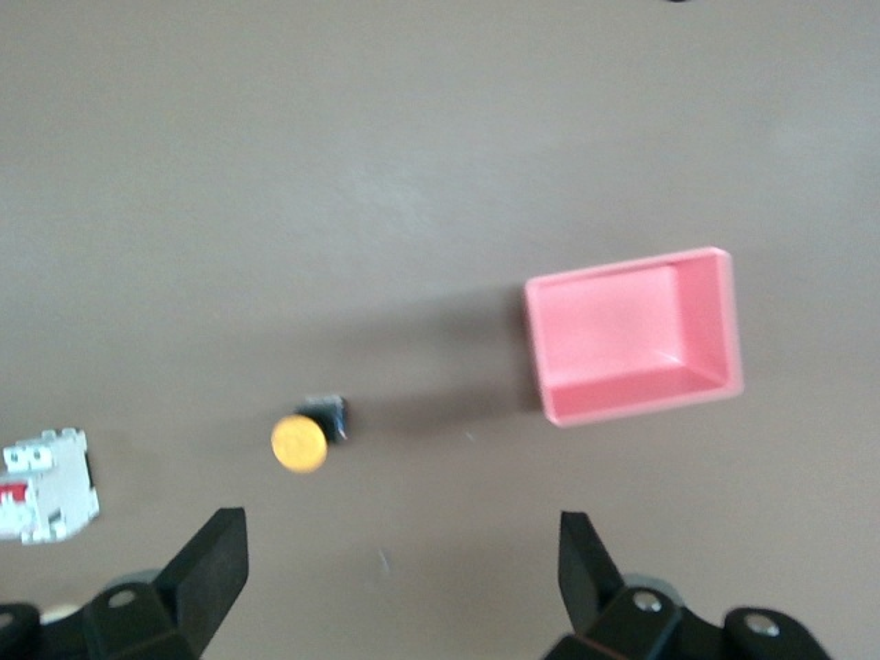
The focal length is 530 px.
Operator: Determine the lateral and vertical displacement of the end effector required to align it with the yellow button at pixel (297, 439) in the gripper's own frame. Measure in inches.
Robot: left: 3.5, down: 1.6
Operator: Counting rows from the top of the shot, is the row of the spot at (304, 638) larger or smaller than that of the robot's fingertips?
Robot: larger
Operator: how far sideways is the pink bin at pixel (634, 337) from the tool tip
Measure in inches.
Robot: right: 7.0
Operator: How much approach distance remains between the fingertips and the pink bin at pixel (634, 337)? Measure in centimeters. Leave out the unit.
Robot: 29.5
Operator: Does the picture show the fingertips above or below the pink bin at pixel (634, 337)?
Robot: below
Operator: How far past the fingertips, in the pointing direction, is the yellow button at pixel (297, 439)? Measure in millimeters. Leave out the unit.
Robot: 208
